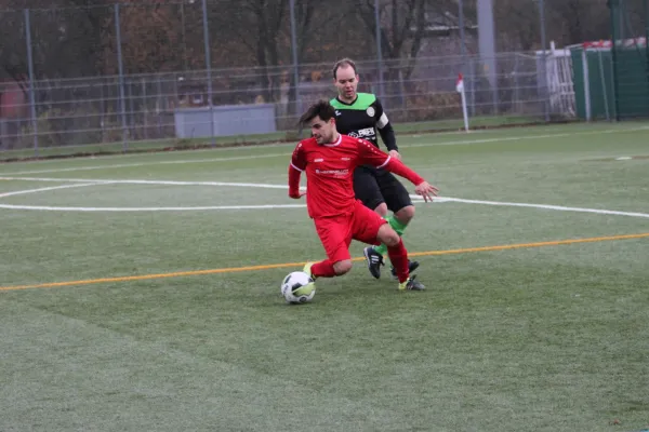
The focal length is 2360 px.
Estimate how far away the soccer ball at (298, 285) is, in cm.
1606.2
